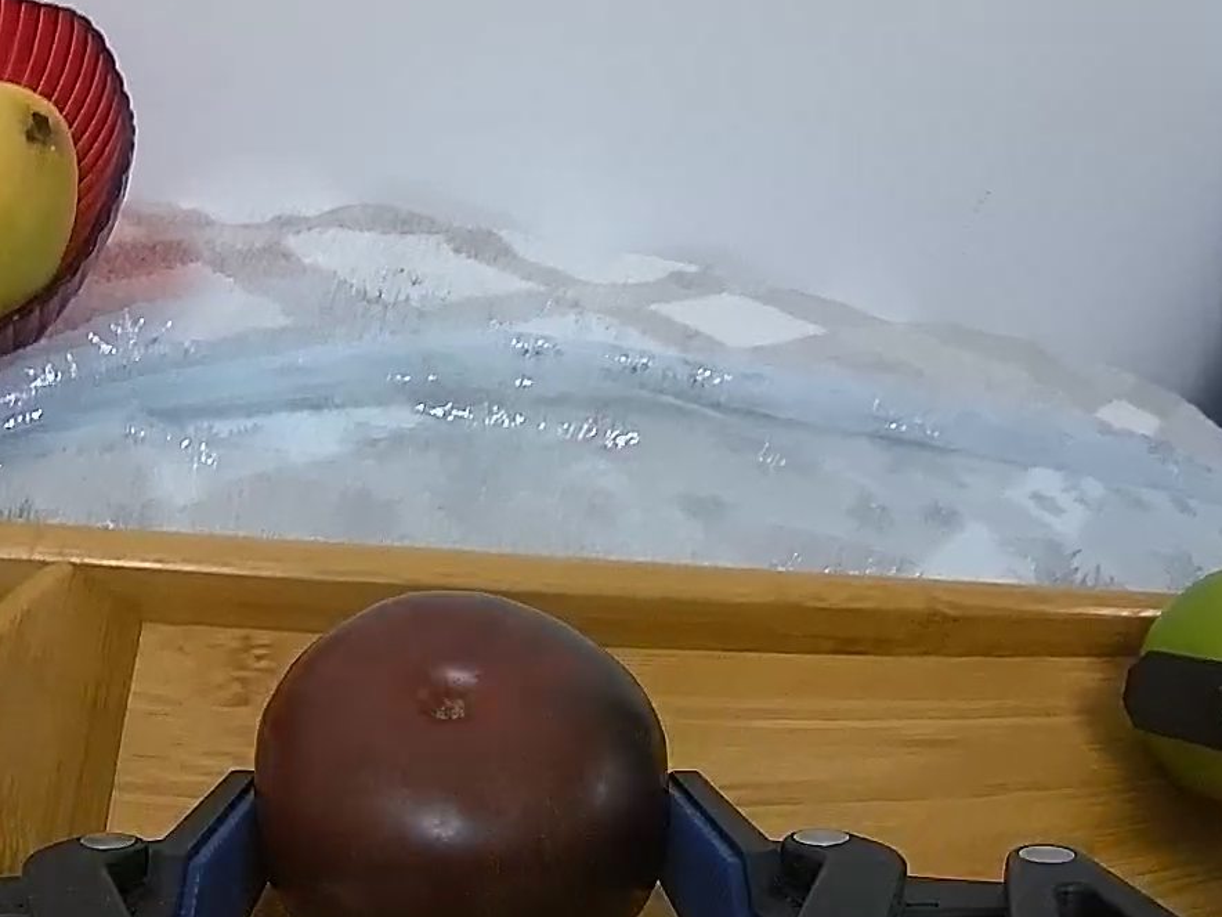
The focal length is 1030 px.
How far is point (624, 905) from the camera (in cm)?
13.4
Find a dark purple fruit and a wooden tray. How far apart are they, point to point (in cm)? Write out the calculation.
Dark purple fruit: pixel (461, 790), depth ≈ 12.6 cm
Wooden tray: pixel (752, 621), depth ≈ 23.0 cm
Difference in the image plane ≈ 6.7 cm
Depth difference = 23.0 - 12.6 = 10.4 cm
Distance = √(difference in the image plane² + depth difference²) = √(6.7² + 10.4²) = 12.4 cm
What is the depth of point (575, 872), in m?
0.127
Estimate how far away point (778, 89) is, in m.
0.497
